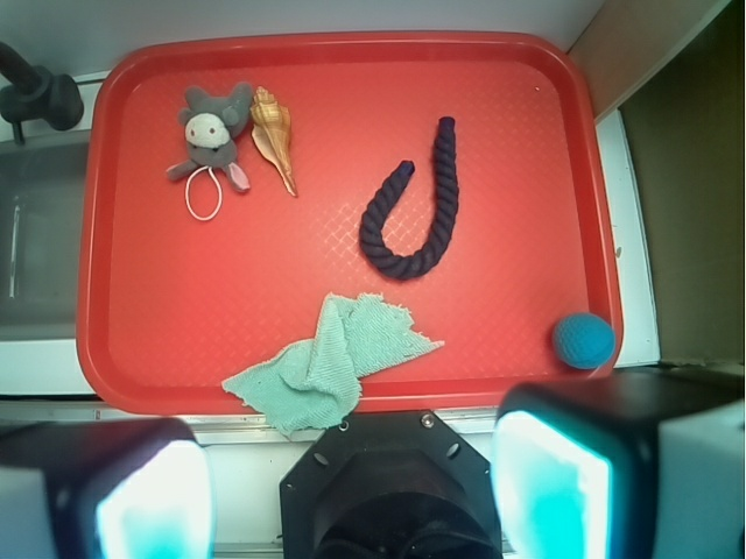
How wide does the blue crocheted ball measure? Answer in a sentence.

I'd put it at 1.7 in.

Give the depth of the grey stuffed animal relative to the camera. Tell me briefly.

Maybe 10.7 in.

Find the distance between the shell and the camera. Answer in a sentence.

The camera is 11.1 in from the shell.

